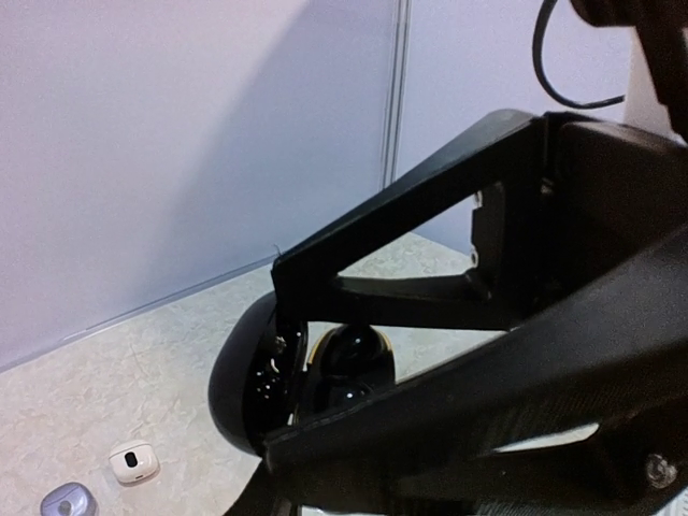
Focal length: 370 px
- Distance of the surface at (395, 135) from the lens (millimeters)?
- That's 916 mm.
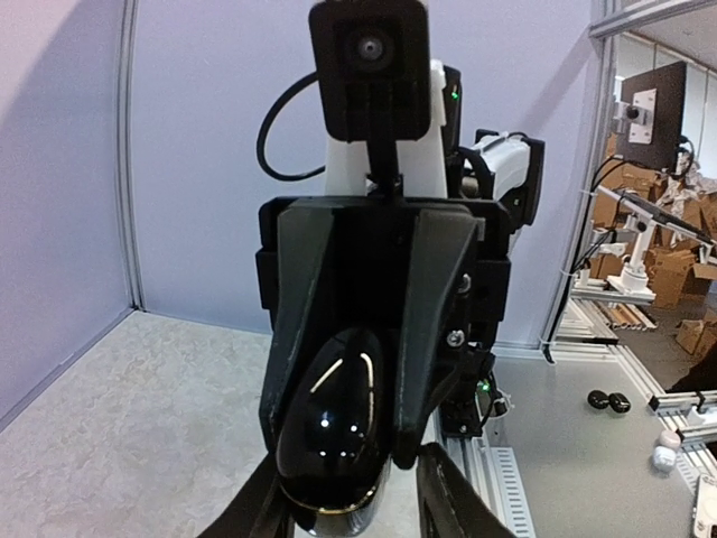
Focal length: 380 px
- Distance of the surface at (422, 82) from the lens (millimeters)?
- That's 106 mm.
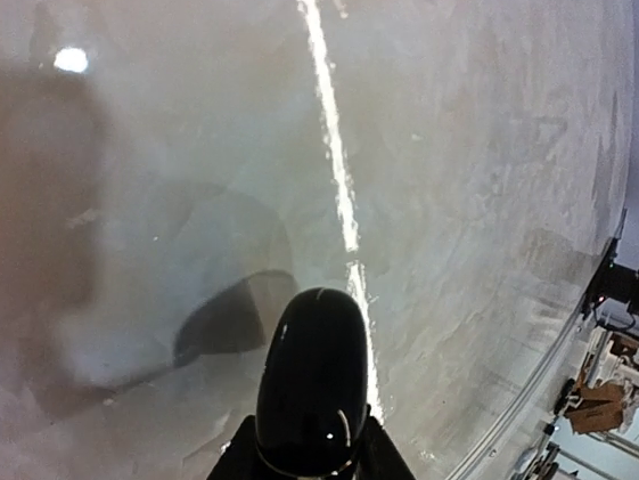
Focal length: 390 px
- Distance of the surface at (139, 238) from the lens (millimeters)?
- That's 89 mm.
